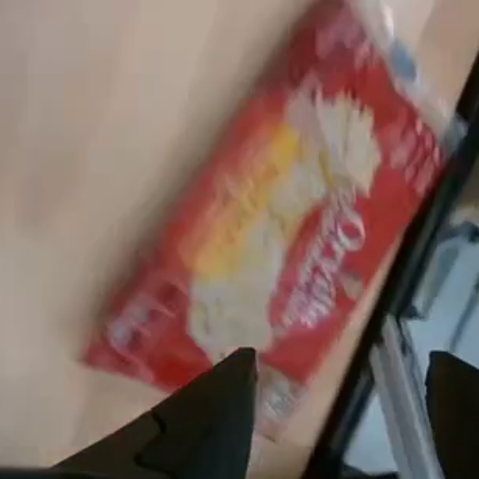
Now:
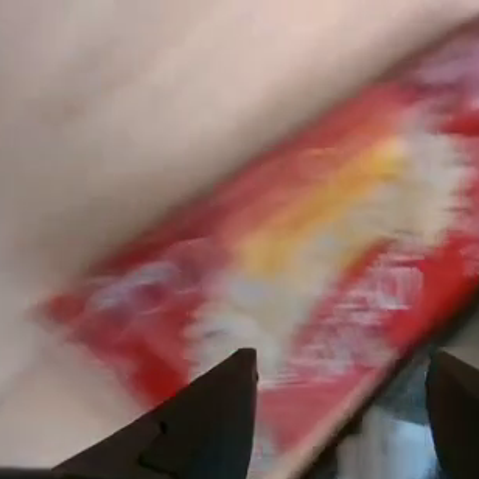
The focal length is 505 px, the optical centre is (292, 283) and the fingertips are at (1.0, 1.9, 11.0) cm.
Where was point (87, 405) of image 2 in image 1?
[142, 402]
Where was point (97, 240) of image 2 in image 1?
[94, 293]
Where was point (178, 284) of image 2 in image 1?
[163, 305]
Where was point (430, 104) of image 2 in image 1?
[314, 80]
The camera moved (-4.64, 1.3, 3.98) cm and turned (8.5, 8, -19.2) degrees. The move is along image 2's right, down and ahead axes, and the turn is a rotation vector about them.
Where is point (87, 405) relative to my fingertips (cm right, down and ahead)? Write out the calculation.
Same point in image 1: (142, 402)
Lens distortion: small
With the camera's turn undone = (142, 402) rotated by (-8.5, -8, 19.2) degrees = (6, 417)
Shift in x = 6 - 87 = -81 px
Pixels from centre = 6 - 292 = -286 px
Depth = (focal length * move right - pixels from centre * move ahead) / shift = (505 * (-4.64) - (-286) * 3.98) / (-81) = (-2343.2 - (-1138.28)) / (-81) = -1204.92 / (-81) = 14.9 cm
Right of the camera = (x - centre x) * depth / focal length = (87 - 292) * 14.9 / 505 = -6.0 cm
Down from the camera = (y - centre y) * depth / focal length = (405 - 283) * 14.9 / 505 = 3.6 cm
Offset = (right, down, depth) - fingertips = (-6.0, 3.6, 14.9) - (1.0, 1.9, 11.0) = (-7.0, 1.7, 3.9) cm
Is that point where the fingertips would close? no
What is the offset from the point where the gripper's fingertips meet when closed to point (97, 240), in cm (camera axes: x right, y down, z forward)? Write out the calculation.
Same point in image 1: (94, 293)
Lens distortion: small
With the camera's turn undone = (94, 293) rotated by (-8.5, -8, 19.2) degrees = (3, 287)
Shift in x = 3 - 97 = -94 px
Pixels from centre = 3 - 292 = -289 px
Depth = (focal length * move right - pixels from centre * move ahead) / shift = (505 * (-4.64) - (-289) * 3.98) / (-94) = (-2343.2 - (-1150.22)) / (-94) = -1192.98 / (-94) = 12.7 cm
Right of the camera = (x - centre x) * depth / focal length = (97 - 292) * 12.7 / 505 = -4.9 cm
Down from the camera = (y - centre y) * depth / focal length = (240 - 283) * 12.7 / 505 = -1.1 cm
Offset = (right, down, depth) - fingertips = (-4.9, -1.1, 12.7) - (1.0, 1.9, 11.0) = (-5.9, -3.0, 1.7) cm
Is that point where the fingertips would close? no
